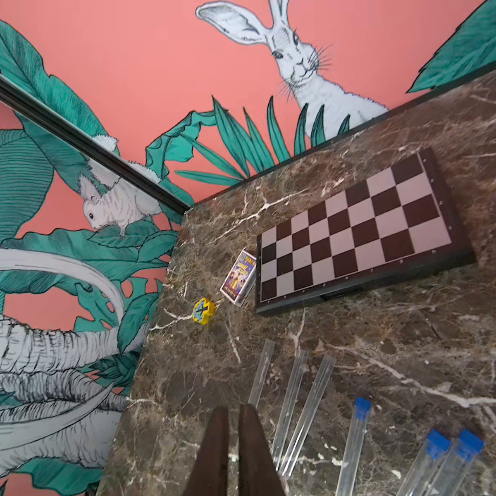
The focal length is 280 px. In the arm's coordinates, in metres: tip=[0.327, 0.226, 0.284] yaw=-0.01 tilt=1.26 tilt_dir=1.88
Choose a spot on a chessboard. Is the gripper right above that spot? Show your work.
Chessboard: at (385, 233)
Spot straight below the gripper: (447, 460)
Error right in the image: about 0.028 m (as if seen from straight overhead; perspective puts the point's pixel left of the landing spot)
Error up in the image: about 0.214 m
Image right, in the arm's axes = (cos(yaw), sin(yaw)) = (cos(-0.01), sin(-0.01)) = (1.000, -0.010)
Image up, in the arm's axes = (-sin(yaw), cos(yaw)) = (0.010, 1.000)
Move = error right * image right + error up * image up = 0.028 * (1.000, -0.010) + 0.214 * (0.010, 1.000) = (0.030, 0.214) m
Goal = tip + move = (0.327, 0.226) + (0.030, 0.214) = (0.357, 0.440) m
Distance to move = sqrt(0.030^2 + 0.214^2) = 0.216 m
Lined up (within 0.02 m)? 0.216 >= 0.02, so no
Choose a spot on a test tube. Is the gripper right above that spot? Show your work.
Test tube: at (357, 428)
Spot straight below the gripper: (447, 460)
Error right in the image: about -0.073 m
Error up in the image: about 0.031 m
Image right, in the arm's axes = (cos(yaw), sin(yaw)) = (cos(-0.01), sin(-0.01)) = (1.000, -0.010)
Image up, in the arm's axes = (-sin(yaw), cos(yaw)) = (0.010, 1.000)
Move = error right * image right + error up * image up = -0.073 * (1.000, -0.010) + 0.031 * (0.010, 1.000) = (-0.073, 0.032) m
Goal = tip + move = (0.327, 0.226) + (-0.073, 0.032) = (0.254, 0.258) m
Distance to move = sqrt((-0.073)^2 + 0.032^2) = 0.080 m
Lined up (within 0.02 m)? 0.080 >= 0.02, so no
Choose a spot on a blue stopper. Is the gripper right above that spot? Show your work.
Blue stopper: at (363, 404)
Spot straight below the gripper: (447, 460)
Error right in the image: about -0.059 m
Error up in the image: about 0.050 m
Image right, in the arm's axes = (cos(yaw), sin(yaw)) = (cos(-0.01), sin(-0.01)) = (1.000, -0.010)
Image up, in the arm's axes = (-sin(yaw), cos(yaw)) = (0.010, 1.000)
Move = error right * image right + error up * image up = -0.059 * (1.000, -0.010) + 0.050 * (0.010, 1.000) = (-0.058, 0.051) m
Goal = tip + move = (0.327, 0.226) + (-0.058, 0.051) = (0.269, 0.277) m
Distance to move = sqrt((-0.058)^2 + 0.051^2) = 0.077 m
Lined up (within 0.02 m)? 0.077 >= 0.02, so no
